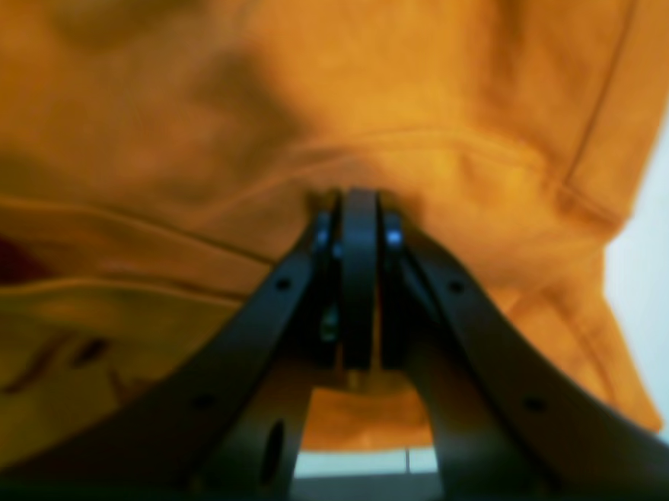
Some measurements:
- From the viewpoint of this shot, is point (629, 306) under 0.06 m away?
- no
- Does the gap between the lens and point (234, 273) exceed 0.2 m?
- no
- How far apart are point (232, 376) and point (629, 306) in real space, point to point (m)? No need to be exact.
- about 0.14 m
- What's the z-distance of point (132, 147) from the camera (m)? No need to be exact.
- about 0.12 m
- What's the camera's distance to point (232, 376) (m)? No need to be exact.
- about 0.06 m
- Report the depth value at point (28, 86). Answer in m. No need to be exact.
- about 0.11 m
- Could you estimate how far point (240, 176) is from the camera (m)? No need to be exact.
- about 0.12 m
- How far does point (4, 7) lie from the point of view of this shot (m)? No need to be exact.
- about 0.11 m
